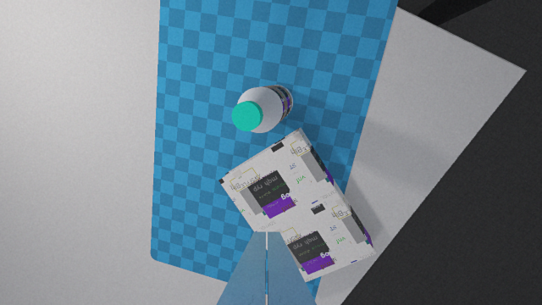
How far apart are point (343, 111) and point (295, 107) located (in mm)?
73

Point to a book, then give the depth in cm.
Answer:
(299, 206), 43.4 cm

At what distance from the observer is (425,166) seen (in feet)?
1.346

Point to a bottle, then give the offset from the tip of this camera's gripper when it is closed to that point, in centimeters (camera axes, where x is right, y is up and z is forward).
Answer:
(268, 106), offset (-0.1, 9.2, 17.5)

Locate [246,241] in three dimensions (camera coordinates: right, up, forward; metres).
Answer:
(-0.046, -0.169, 0.511)

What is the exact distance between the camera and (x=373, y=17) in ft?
1.218

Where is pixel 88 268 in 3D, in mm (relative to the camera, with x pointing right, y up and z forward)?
(-423, -270, 622)

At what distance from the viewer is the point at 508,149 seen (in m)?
1.222

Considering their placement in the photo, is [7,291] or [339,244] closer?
[339,244]

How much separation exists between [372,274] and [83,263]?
1.432m

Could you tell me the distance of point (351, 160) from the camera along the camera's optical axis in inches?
16.93

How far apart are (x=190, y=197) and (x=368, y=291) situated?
146.6 cm

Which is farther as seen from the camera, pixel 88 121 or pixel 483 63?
pixel 88 121

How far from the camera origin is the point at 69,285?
2.138 feet

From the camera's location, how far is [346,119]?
0.414m

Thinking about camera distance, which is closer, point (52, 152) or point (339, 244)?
point (339, 244)

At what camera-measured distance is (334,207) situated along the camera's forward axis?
1.384ft

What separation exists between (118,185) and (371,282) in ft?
4.932

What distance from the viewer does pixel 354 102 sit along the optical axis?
0.406 metres
